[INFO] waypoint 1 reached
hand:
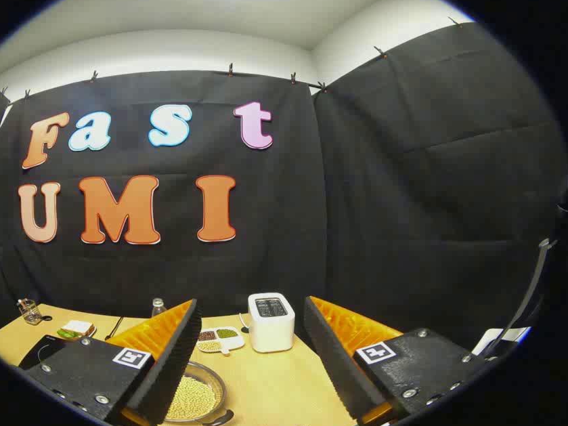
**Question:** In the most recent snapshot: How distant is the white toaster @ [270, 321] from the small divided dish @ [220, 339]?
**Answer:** About 213mm.

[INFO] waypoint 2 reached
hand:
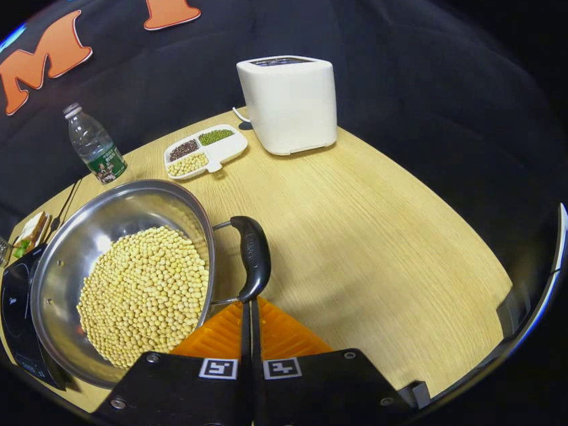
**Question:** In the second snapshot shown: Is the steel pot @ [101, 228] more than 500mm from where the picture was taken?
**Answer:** No.

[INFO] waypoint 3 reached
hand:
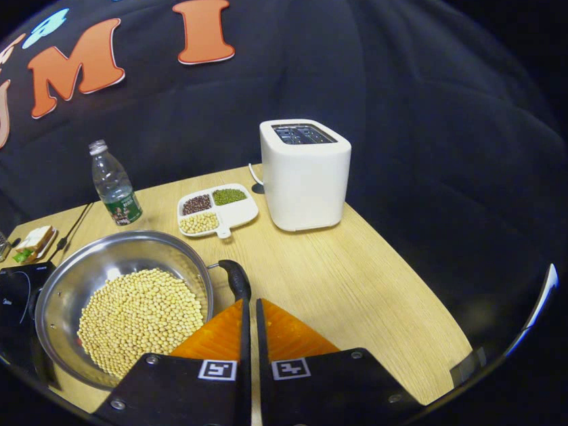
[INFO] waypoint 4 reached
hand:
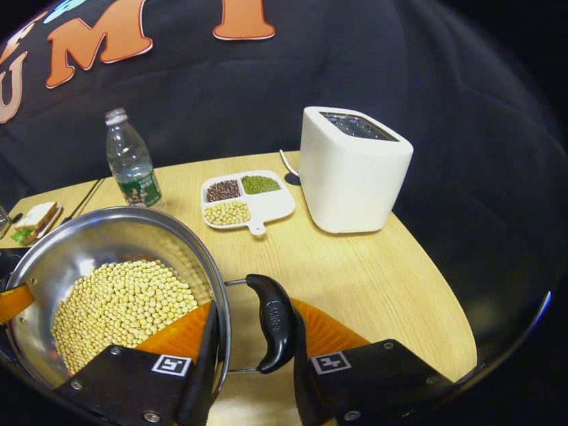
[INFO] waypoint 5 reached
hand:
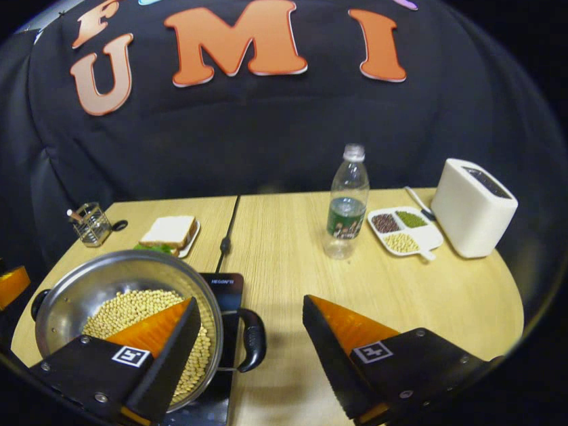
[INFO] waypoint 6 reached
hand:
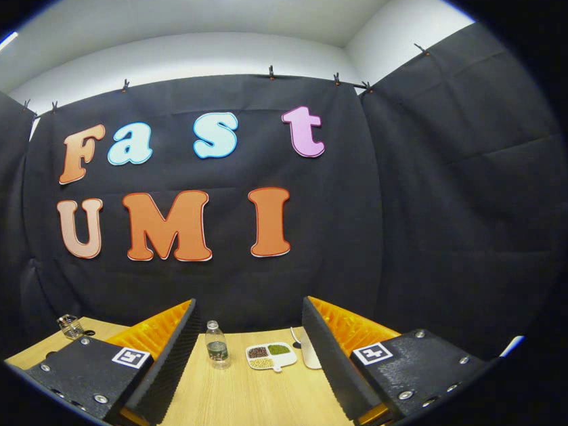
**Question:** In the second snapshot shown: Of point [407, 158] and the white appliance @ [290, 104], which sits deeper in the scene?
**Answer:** Point [407, 158].

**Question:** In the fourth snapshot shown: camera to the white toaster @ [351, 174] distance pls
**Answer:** About 241mm.

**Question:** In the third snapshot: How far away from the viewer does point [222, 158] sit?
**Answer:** About 630mm.

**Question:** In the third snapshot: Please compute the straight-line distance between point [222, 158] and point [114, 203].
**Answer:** About 411mm.

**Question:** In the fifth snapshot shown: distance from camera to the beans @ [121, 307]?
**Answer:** About 218mm.

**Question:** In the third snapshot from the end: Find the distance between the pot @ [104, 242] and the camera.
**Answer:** About 185mm.

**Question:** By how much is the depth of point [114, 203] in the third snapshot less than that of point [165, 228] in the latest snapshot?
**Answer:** 472mm.

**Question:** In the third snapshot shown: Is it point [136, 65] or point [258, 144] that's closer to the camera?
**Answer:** Point [136, 65].

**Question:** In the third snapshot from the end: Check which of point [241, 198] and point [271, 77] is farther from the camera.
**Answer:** Point [271, 77].

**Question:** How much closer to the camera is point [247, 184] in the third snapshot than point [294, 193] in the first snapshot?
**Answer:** 504mm.

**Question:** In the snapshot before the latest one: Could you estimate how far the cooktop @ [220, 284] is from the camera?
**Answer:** About 284mm.

